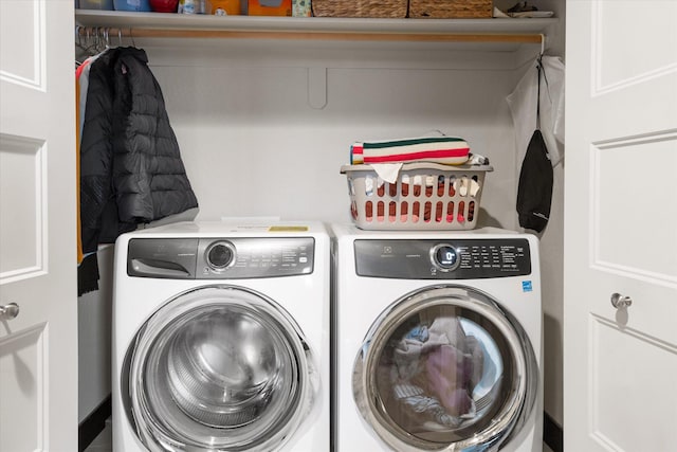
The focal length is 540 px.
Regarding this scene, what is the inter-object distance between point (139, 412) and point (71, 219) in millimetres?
647

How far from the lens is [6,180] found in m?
1.05

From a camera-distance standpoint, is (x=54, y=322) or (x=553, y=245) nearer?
(x=54, y=322)

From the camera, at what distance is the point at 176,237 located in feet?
5.49

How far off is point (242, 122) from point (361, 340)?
1225 millimetres

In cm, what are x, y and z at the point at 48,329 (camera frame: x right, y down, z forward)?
(-64, 23, 118)

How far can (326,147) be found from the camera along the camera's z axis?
242 centimetres

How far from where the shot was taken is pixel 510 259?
1.69 meters

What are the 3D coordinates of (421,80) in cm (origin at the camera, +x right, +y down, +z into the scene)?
(37, -65, 242)

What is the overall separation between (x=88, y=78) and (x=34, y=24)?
0.75 metres

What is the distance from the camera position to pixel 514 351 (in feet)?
5.42

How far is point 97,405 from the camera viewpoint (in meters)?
2.14

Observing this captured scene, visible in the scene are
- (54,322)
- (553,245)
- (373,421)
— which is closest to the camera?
(54,322)

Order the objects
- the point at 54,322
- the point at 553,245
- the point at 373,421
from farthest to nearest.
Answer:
1. the point at 553,245
2. the point at 373,421
3. the point at 54,322

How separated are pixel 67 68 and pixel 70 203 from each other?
319 millimetres

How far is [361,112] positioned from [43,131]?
1489 mm

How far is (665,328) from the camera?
1018mm

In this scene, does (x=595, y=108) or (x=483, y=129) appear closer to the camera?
(x=595, y=108)

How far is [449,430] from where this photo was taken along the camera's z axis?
1.67 m

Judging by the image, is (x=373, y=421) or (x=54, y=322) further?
(x=373, y=421)

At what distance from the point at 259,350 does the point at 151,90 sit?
1067 mm

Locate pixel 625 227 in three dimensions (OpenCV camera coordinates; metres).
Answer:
(0.60, 0.00, 1.13)

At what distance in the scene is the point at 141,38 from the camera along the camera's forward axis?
2166mm
